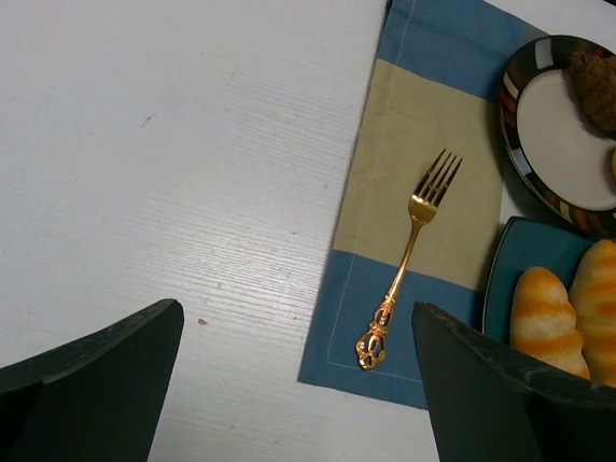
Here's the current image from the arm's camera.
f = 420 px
[request] Compute the distance from the fingertips to the gold fork at 405,259. Answer in centimetres.
[reply] Approximately 23.5 cm
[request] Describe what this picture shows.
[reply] A robot gripper's two dark fingers reach over a white table with a gold-coloured fork on a blue and tan cloth, beside a plate with brown food and a teal dish holding bread rolls.
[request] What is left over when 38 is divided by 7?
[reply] The remainder is 3.
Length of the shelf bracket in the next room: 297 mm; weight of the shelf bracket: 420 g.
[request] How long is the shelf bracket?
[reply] 297 mm
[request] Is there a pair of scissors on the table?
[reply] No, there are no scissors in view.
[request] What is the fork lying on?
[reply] The fork is lying on a blue and tan cloth.
